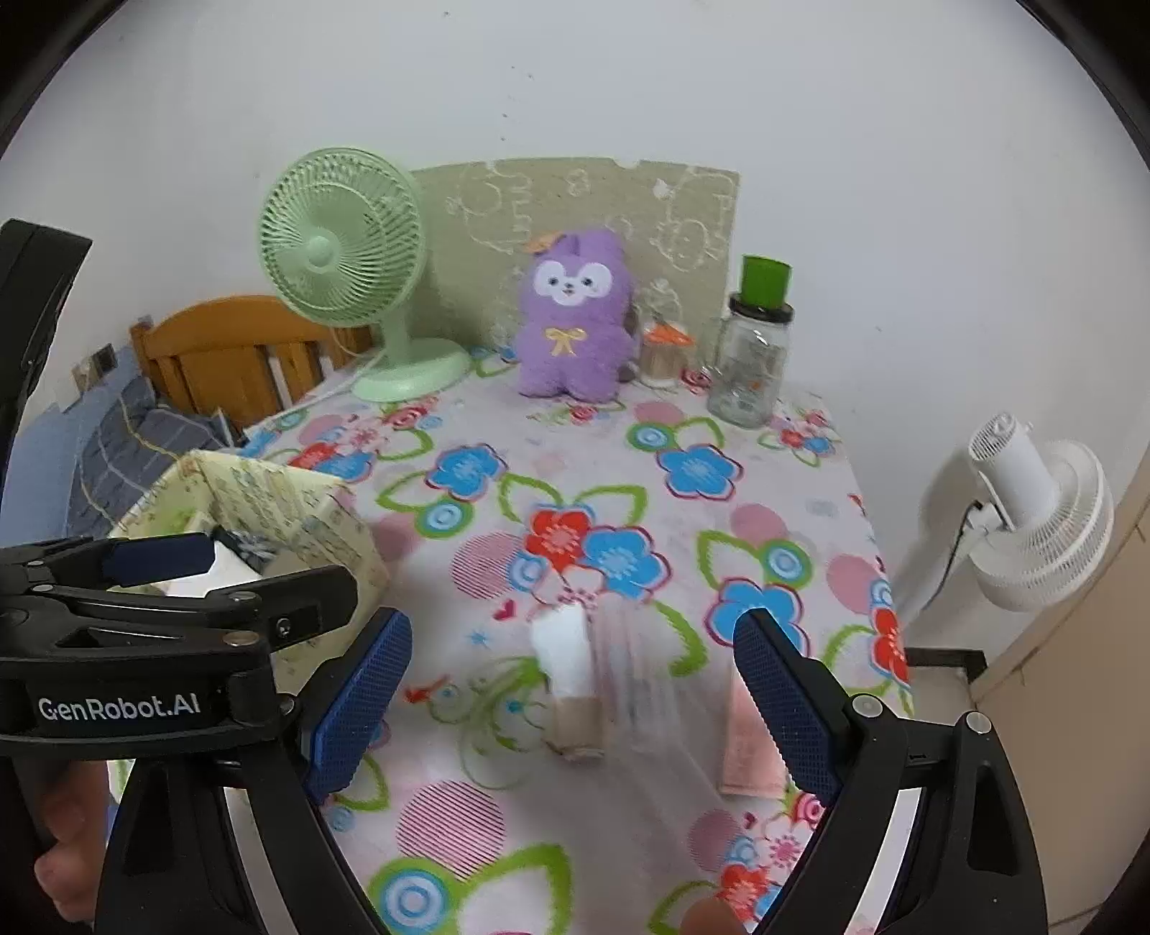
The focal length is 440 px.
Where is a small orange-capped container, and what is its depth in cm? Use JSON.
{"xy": [664, 353], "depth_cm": 50.6}
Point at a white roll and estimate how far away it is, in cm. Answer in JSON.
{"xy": [567, 661], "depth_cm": 24.6}
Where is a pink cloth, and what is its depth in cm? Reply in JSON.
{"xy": [747, 749], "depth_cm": 20.6}
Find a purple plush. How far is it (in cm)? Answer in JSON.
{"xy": [571, 320], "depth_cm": 46.8}
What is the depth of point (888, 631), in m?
0.26
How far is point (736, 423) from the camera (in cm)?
47.0
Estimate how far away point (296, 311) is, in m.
0.43
